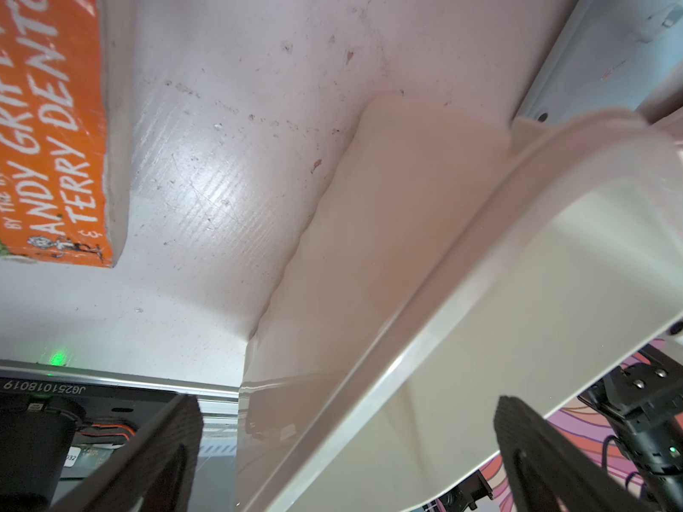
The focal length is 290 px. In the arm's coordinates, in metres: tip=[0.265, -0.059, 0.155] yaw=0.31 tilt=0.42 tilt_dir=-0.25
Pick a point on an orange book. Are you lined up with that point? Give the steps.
Orange book: pixel (41, 56)
Going straight down, the gripper lands at: (363, 413)
Offset right in the image ≈ -0.066 m
Offset up in the image ≈ 0.088 m
Image right, in the arm's axes = (cos(yaw), sin(yaw)) = (cos(0.31), sin(0.31)) = (0.952, 0.305)
Image up, in the arm's axes = (-sin(yaw), cos(yaw)) = (-0.305, 0.952)
Move = offset right × image right + offset up × image up = -0.066 × (0.952, 0.305) + 0.088 × (-0.305, 0.952) = (-0.090, 0.064) m
Goal = tip + move = (0.265, -0.059) + (-0.090, 0.064) = (0.175, 0.005) m
Distance to move = √((-0.090)² + 0.064²) = 0.110 m
Lined up (within 0.02 m)? 0.110 ≥ 0.02, so no
